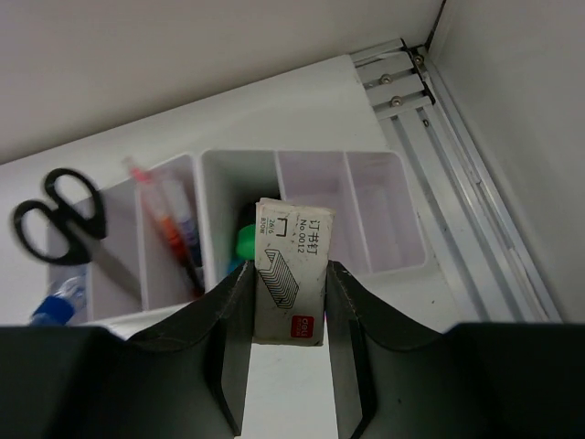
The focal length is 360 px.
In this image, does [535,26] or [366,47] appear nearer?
[535,26]

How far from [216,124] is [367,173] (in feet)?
0.54

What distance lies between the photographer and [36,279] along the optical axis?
13.77 inches

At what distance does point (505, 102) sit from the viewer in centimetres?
34.2

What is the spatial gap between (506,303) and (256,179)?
0.865 ft

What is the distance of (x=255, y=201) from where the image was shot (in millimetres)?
343

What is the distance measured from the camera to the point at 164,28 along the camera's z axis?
293 millimetres

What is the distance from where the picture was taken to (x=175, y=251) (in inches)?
10.69

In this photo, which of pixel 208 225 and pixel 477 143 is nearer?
pixel 208 225

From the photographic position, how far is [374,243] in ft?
1.10

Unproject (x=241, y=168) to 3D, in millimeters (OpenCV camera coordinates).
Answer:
(-35, -36, 265)

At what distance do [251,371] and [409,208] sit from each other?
0.645 ft

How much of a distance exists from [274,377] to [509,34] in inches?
14.37

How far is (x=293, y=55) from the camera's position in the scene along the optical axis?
0.37 metres

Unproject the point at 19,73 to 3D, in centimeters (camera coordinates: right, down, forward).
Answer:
(-22.0, -11.8, 29.0)

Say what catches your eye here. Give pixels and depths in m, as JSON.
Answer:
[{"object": "small grey staple box", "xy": [294, 236], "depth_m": 0.132}, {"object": "metal rail", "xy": [402, 73], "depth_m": 0.401}, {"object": "blue-tipped tube", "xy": [58, 301], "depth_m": 0.261}, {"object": "green-capped marker", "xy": [246, 242], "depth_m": 0.251}, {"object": "white containers", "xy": [345, 182], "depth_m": 0.279}]

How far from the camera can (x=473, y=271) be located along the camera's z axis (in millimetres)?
346

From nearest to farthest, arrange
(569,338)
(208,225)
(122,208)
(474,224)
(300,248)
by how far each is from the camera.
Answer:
(569,338) → (300,248) → (208,225) → (122,208) → (474,224)
